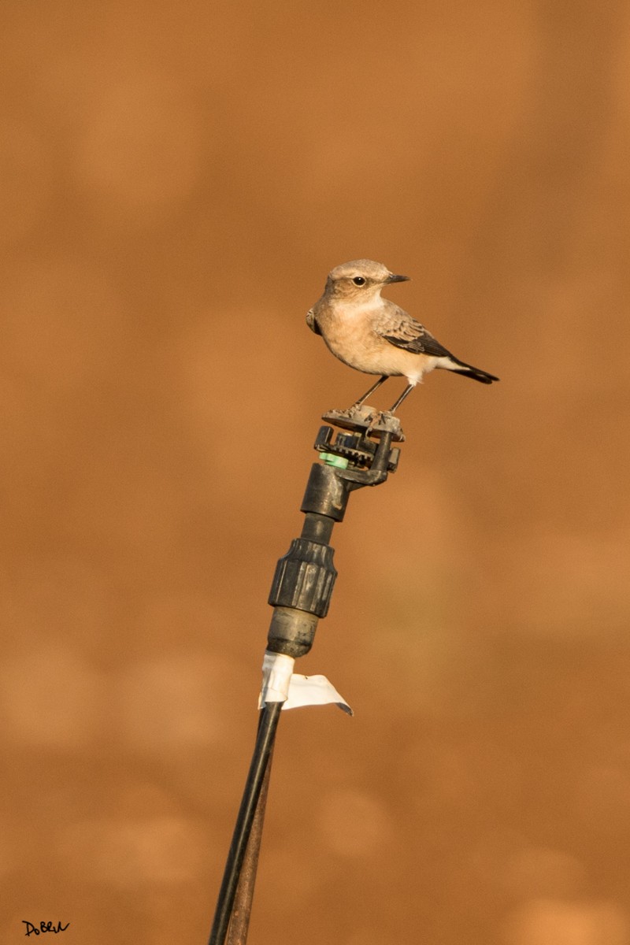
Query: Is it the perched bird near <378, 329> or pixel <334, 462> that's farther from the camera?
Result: perched bird near <378, 329>
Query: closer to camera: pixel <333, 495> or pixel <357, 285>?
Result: pixel <333, 495>
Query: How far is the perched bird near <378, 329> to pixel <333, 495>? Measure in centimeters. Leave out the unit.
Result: 32
